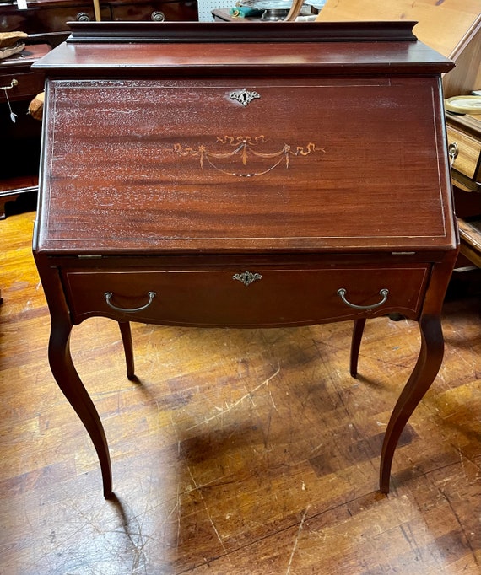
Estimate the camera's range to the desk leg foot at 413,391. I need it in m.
That's 1.407 meters.
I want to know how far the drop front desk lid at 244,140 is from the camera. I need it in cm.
127.0 centimeters or so.
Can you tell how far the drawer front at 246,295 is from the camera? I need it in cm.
Estimated at 129.0 centimeters.
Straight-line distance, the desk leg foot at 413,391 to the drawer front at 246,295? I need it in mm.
Best guess: 407 millimeters.
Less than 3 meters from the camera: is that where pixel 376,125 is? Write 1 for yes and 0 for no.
1
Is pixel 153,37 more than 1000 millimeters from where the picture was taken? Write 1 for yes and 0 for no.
1
